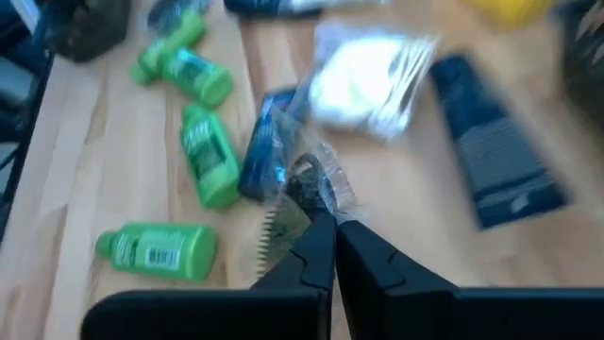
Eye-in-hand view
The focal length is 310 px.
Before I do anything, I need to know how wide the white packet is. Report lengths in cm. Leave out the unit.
7

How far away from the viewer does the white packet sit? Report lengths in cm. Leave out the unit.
20

